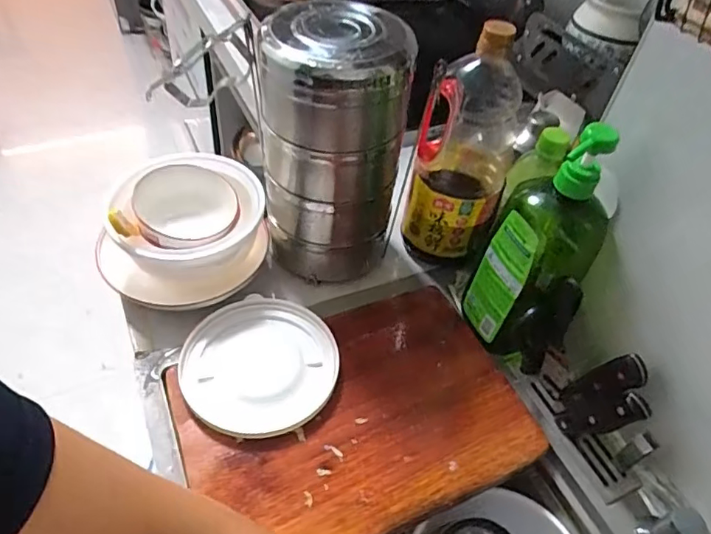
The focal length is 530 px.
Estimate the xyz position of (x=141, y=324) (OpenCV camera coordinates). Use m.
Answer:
(-0.244, 0.065, 0.603)

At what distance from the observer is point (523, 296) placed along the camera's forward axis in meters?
0.527

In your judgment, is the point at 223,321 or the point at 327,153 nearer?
the point at 327,153

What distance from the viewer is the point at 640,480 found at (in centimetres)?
51.7

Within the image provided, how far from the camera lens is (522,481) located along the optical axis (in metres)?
0.573

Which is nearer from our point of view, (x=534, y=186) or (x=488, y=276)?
(x=534, y=186)

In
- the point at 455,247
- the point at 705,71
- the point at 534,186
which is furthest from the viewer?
the point at 455,247

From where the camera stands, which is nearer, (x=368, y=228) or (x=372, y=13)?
(x=372, y=13)

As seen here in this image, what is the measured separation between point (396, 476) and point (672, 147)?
0.383 meters

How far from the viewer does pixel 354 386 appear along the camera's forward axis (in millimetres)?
566

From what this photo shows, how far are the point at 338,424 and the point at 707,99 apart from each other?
43.3 centimetres

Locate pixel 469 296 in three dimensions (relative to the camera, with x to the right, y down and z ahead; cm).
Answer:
(13.1, 3.4, 60.6)

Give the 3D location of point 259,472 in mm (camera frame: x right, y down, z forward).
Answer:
(-89, 192, 495)

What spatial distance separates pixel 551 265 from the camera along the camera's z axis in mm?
500

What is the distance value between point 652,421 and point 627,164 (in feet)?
0.851

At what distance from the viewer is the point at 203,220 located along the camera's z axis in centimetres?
63.0

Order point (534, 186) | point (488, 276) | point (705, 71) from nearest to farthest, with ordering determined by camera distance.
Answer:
point (705, 71) < point (534, 186) < point (488, 276)

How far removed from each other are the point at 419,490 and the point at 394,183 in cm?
32.7

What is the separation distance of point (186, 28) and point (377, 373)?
5.161ft

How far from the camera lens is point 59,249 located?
5.407 feet

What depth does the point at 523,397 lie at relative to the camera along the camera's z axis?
583 millimetres

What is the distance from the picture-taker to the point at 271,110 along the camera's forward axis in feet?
1.716

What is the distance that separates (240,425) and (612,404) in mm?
355
